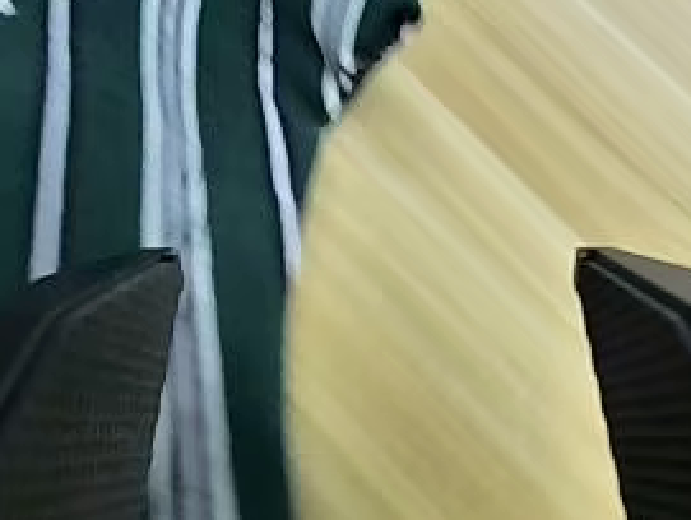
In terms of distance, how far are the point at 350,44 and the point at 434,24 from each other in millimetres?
34

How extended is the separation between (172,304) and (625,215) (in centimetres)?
11.8

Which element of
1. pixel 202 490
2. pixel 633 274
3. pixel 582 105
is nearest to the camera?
pixel 633 274

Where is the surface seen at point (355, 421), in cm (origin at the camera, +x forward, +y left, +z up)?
(12.6, -0.2, -2.6)

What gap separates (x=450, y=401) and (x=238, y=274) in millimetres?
42

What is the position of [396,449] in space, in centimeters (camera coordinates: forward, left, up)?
(12.7, -0.8, -3.0)

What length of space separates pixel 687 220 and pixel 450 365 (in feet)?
0.284

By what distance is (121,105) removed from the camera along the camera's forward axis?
135 millimetres

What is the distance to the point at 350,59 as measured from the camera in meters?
0.160

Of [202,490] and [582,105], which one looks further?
[582,105]

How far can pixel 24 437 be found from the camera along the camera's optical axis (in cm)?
6.5

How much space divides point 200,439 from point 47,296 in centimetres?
4.4

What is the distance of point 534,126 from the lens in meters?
0.181

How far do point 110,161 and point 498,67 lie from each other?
0.331ft

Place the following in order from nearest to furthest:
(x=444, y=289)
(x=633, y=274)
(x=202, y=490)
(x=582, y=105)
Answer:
(x=633, y=274) → (x=202, y=490) → (x=444, y=289) → (x=582, y=105)

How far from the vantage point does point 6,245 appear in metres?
0.117

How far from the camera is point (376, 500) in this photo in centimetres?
12.2

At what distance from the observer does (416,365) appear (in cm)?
13.5

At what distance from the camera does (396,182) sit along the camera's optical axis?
0.505ft

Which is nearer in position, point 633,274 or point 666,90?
point 633,274

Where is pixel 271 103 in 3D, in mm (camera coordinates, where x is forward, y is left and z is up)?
(148, 14, 30)

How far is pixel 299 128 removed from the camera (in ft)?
0.487
